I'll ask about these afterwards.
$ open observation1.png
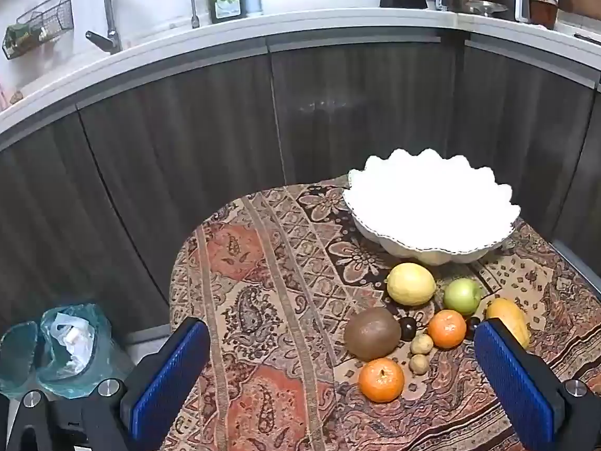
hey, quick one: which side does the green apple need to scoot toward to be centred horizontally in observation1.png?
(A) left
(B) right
A
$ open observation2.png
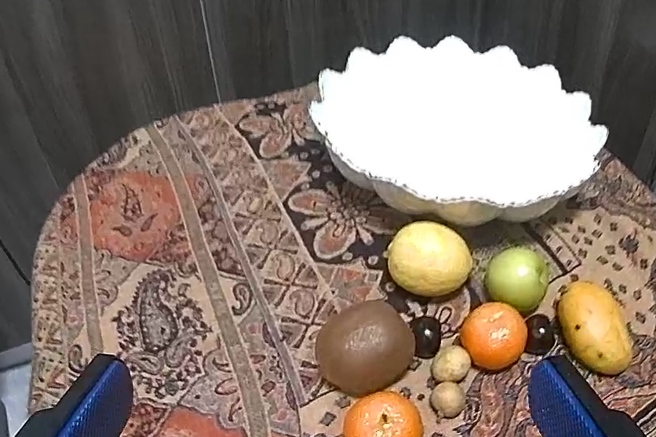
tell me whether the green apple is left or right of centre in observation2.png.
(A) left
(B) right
B
